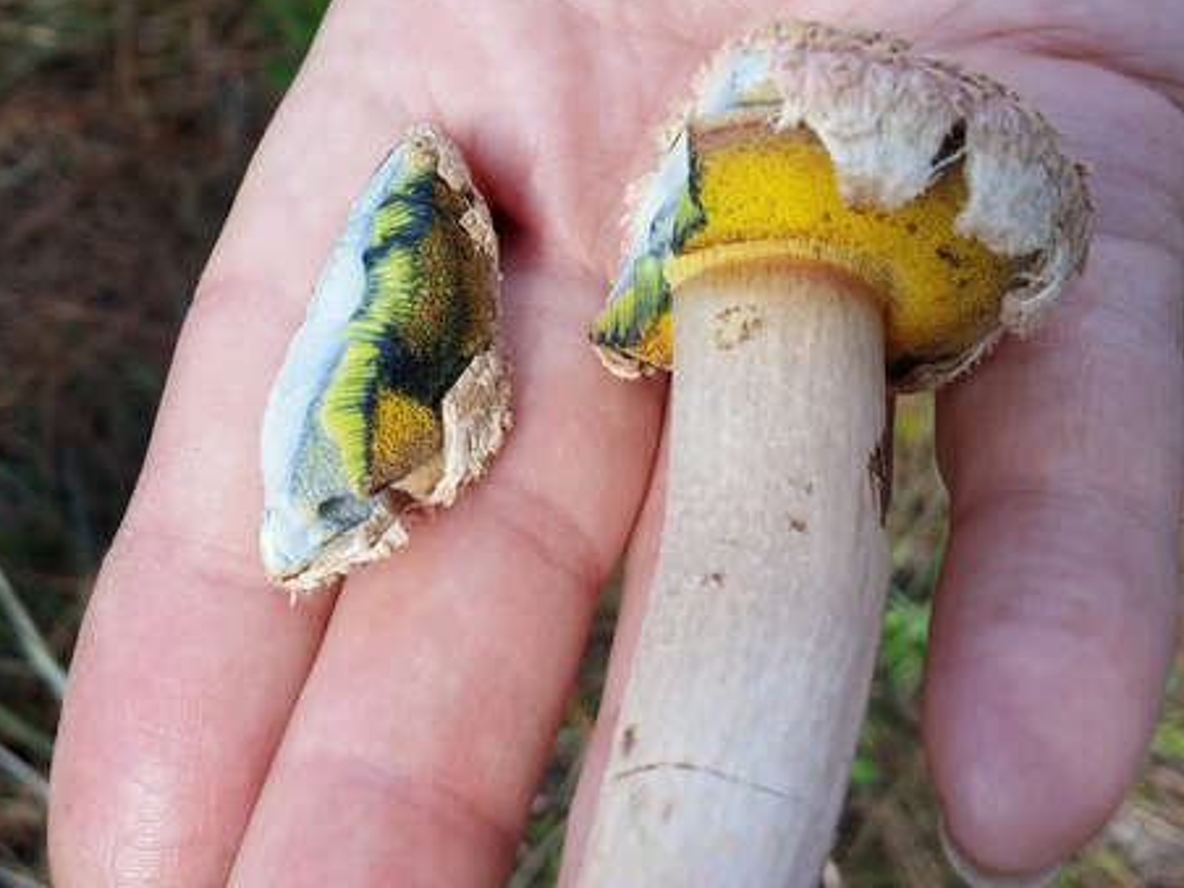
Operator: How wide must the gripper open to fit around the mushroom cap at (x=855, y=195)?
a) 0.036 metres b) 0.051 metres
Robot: a
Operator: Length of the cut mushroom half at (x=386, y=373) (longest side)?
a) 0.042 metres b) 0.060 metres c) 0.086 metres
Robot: a
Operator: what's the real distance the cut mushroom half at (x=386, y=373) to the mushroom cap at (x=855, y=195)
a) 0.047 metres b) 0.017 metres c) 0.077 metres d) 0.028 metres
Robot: a
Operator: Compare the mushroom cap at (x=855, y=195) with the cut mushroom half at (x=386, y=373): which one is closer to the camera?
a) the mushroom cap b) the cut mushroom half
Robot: a
